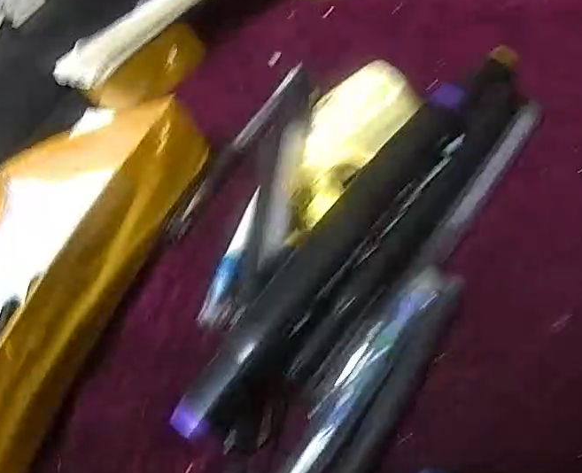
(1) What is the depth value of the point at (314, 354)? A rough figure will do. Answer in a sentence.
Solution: The point at (314, 354) appears at a camera distance of 6 inches.
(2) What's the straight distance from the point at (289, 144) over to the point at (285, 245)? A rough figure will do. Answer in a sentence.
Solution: Measured in 3D, the distance from the point at (289, 144) to the point at (285, 245) is 2 inches.
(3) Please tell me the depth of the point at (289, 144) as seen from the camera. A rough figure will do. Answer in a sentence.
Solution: The point at (289, 144) has a depth from the camera of 9 inches.
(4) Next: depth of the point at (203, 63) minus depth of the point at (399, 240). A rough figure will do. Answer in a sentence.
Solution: Along the optical axis, the point at (203, 63) is offset behind the point at (399, 240) by 11 inches.
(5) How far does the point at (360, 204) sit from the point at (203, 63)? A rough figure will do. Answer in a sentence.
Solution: Measured point to point, the point at (203, 63) and the point at (360, 204) are 13 inches apart.
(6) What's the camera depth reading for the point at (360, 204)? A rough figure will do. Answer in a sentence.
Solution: The camera sees the point at (360, 204) at a depth of 7 inches.
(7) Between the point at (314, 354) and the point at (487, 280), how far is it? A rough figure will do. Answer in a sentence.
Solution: The distance separating the point at (487, 280) and the point at (314, 354) is roughly 2 inches.
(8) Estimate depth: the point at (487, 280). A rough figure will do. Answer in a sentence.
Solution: The image puts the point at (487, 280) at a depth of 6 inches.
